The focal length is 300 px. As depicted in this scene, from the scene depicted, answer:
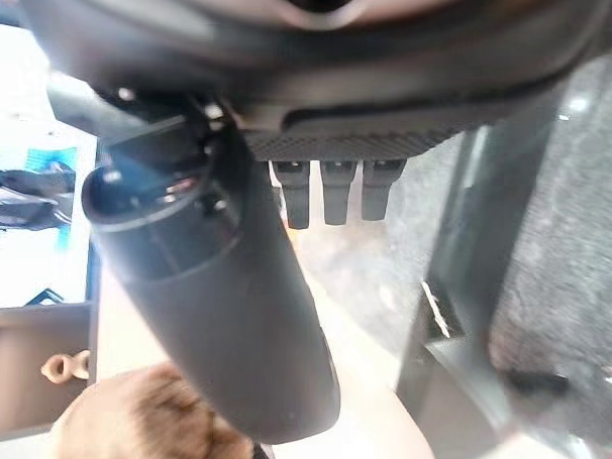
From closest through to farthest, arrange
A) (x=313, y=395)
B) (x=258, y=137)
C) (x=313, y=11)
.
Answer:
(x=313, y=11)
(x=258, y=137)
(x=313, y=395)

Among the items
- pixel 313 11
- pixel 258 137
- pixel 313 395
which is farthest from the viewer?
pixel 313 395

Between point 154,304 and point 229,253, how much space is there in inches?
0.76

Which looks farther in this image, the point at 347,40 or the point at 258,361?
the point at 258,361

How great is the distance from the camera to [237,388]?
8.2 centimetres

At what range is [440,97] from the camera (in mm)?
55

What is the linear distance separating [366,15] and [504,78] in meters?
0.026

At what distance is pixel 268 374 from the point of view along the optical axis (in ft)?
0.272

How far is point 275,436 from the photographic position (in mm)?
102

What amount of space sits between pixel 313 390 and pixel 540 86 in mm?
97

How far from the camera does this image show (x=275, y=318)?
0.246 ft

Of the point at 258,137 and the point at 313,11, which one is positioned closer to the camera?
the point at 313,11

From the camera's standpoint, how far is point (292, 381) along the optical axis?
0.089 m

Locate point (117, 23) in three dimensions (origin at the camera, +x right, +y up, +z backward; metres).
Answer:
(-0.026, 0.029, -0.044)

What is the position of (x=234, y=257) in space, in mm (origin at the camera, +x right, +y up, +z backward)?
(-15, -6, -62)

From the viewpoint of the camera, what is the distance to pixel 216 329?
2.68 inches

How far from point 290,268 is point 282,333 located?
1.7cm

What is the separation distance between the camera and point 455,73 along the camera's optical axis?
0.050 m

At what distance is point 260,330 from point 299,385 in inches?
1.26

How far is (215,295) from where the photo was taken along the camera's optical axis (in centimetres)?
6.3

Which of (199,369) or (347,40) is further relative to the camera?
(199,369)

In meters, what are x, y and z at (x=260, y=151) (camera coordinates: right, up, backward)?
(-0.012, 0.020, -0.078)
